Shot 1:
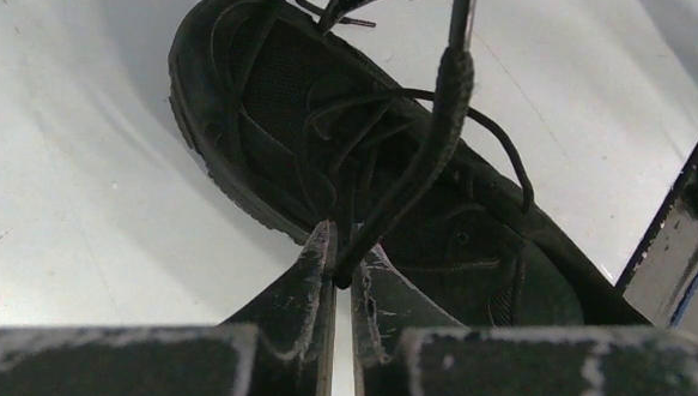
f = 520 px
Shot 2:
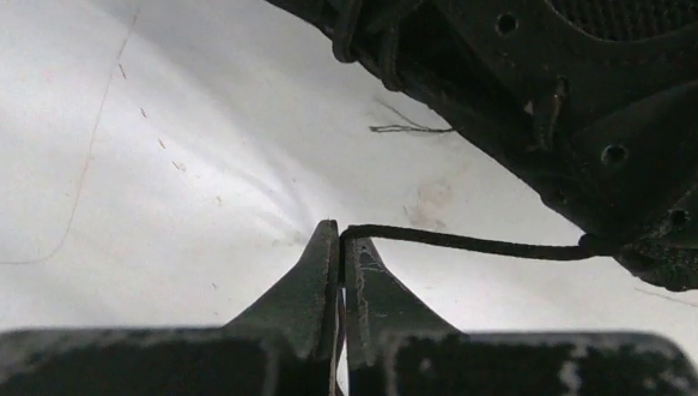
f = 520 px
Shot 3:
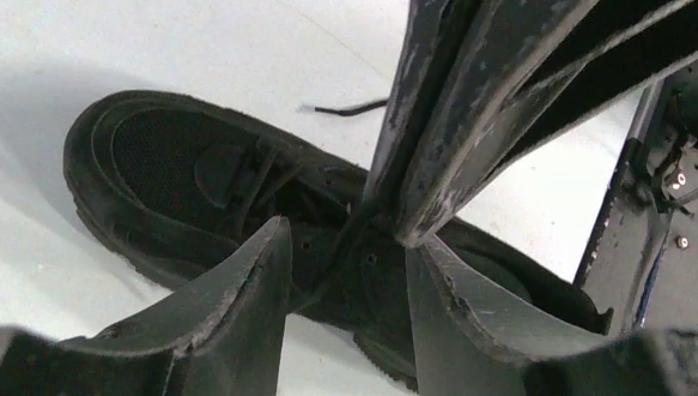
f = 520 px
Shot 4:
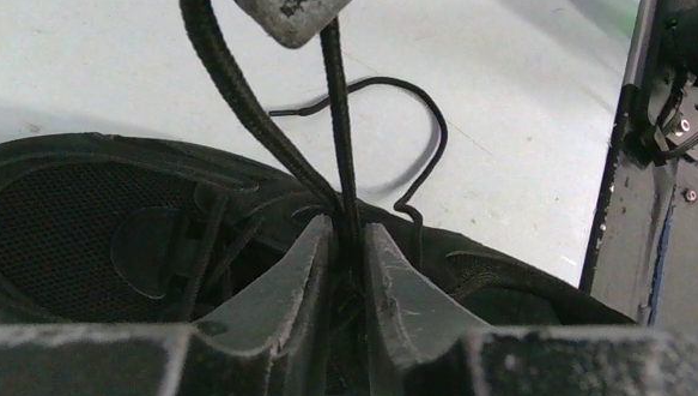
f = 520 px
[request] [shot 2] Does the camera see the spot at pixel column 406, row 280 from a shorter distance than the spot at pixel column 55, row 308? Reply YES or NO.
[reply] YES
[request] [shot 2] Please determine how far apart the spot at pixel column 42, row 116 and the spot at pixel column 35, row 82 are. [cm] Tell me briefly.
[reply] Approximately 1.6 cm.
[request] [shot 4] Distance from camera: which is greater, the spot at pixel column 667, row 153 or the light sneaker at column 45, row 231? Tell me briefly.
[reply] That's the spot at pixel column 667, row 153.
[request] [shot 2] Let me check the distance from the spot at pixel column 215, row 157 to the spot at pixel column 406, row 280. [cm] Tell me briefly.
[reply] About 10.1 cm, straight-line.
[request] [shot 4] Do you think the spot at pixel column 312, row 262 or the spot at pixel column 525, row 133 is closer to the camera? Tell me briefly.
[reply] Looks like the spot at pixel column 312, row 262.
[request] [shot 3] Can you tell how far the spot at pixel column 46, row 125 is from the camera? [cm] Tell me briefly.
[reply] Its depth is about 27.6 cm.
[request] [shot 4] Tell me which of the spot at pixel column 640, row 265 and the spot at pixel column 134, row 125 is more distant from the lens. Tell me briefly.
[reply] Farther: the spot at pixel column 640, row 265
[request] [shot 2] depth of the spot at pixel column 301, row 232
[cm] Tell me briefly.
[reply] Somewhere near 23.5 cm.
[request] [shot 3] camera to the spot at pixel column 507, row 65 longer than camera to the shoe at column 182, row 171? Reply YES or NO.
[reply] NO
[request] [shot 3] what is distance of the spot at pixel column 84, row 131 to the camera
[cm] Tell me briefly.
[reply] Around 23.0 cm.
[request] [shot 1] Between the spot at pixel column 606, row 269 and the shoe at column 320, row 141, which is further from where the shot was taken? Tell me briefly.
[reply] The spot at pixel column 606, row 269 is more distant.
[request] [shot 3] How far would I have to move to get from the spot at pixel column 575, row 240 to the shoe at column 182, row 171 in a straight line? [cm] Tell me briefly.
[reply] Around 31.3 cm, point to point.
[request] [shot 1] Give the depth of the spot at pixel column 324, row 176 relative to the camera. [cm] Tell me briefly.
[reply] 21.8 cm.
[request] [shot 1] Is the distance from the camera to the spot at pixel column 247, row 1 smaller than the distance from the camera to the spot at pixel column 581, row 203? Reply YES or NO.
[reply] YES
